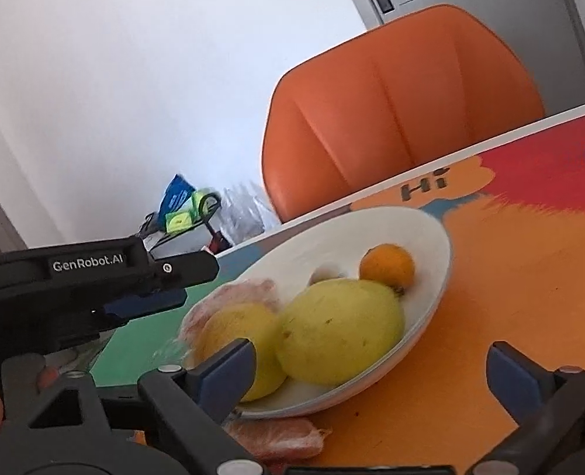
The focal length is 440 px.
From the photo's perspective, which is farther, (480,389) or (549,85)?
(549,85)

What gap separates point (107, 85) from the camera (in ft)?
6.548

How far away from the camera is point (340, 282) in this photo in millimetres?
238

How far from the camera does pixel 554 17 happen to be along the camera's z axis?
55.79 inches

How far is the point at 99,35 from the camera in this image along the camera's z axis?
1869 mm

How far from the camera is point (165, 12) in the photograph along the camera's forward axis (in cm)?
176.3

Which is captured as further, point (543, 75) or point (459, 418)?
point (543, 75)

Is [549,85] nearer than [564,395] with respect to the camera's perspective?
No

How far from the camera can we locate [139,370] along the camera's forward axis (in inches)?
16.77

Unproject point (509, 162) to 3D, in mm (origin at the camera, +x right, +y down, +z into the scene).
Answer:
(210, -75, 383)

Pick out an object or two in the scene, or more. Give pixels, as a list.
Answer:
- white plate (433, 277)

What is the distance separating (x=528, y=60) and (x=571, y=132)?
4.996ft

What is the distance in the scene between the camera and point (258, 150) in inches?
79.13

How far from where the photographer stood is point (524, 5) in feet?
4.691

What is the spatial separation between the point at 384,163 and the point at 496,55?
26.4cm

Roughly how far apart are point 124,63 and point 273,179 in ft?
5.324

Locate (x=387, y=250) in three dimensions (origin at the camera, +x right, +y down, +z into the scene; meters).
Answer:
(0.062, 0.009, 0.282)

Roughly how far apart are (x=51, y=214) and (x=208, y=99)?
4.527 ft
